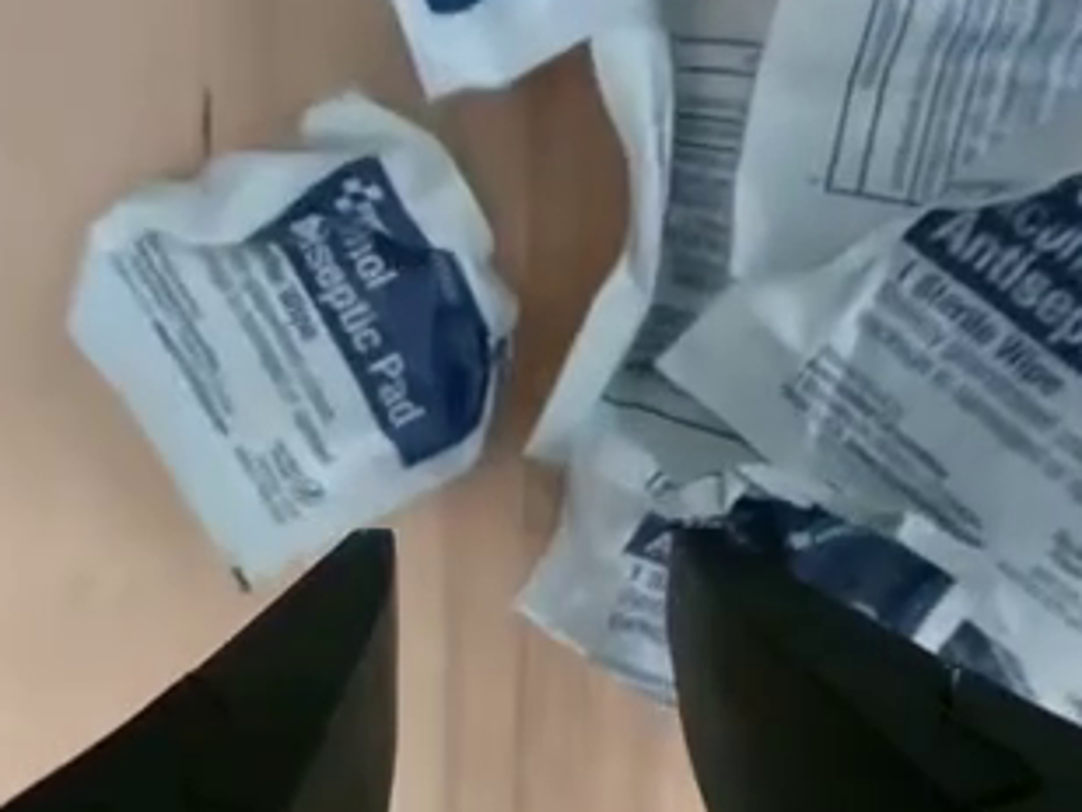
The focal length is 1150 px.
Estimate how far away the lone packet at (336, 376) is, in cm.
12.6
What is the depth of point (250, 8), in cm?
12.0
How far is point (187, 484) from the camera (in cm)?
13.1
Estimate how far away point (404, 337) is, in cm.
12.0
